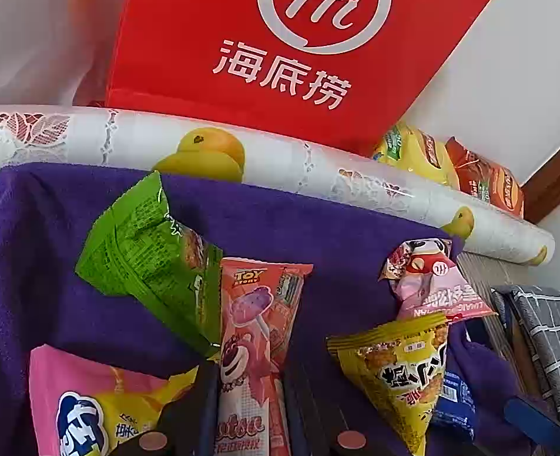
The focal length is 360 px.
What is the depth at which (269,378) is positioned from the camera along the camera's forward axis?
0.324 ft

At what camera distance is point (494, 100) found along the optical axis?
0.42 meters

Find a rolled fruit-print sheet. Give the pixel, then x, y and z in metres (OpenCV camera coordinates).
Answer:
[80,142], at (-0.104, -0.049, 0.168)

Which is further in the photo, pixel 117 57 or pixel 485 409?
pixel 485 409

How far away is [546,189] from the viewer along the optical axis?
0.54 metres

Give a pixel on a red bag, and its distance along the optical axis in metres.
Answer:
(303,1), 0.190 metres

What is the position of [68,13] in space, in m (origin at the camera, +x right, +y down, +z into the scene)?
(-0.126, -0.142, 0.169)

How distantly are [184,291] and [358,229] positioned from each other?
0.486 feet

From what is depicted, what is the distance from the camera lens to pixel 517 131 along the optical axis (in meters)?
0.47

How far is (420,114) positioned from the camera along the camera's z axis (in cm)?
42.5

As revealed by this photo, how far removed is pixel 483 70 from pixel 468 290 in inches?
12.52

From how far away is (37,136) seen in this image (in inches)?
6.12

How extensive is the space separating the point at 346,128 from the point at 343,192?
6.2 centimetres

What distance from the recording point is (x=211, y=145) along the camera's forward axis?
200 millimetres

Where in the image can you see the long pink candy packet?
[256, 401]

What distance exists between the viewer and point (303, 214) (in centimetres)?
24.1

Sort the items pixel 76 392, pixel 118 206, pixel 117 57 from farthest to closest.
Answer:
pixel 117 57 → pixel 118 206 → pixel 76 392

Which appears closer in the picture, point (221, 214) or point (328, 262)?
point (221, 214)

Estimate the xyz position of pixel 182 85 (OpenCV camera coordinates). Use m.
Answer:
(-0.063, -0.097, 0.224)

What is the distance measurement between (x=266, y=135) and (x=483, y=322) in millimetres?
221

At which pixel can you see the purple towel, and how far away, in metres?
[21,283], 0.128 metres
